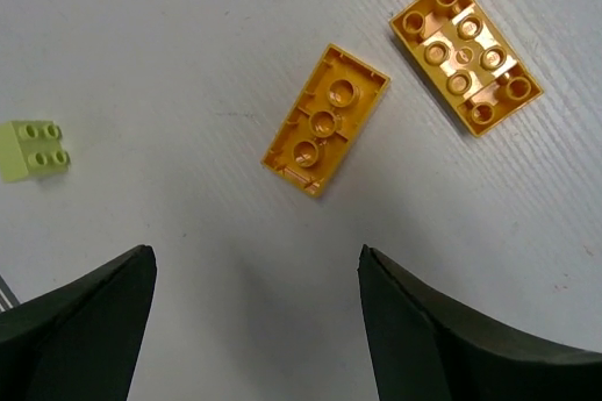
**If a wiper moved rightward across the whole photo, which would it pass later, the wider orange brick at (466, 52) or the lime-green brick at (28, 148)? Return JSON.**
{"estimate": "the wider orange brick"}

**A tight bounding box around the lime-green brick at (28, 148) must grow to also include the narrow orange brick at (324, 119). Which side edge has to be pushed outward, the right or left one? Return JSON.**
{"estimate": "right"}

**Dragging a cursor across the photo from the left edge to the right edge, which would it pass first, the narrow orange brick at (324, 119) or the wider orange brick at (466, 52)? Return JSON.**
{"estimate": "the narrow orange brick"}

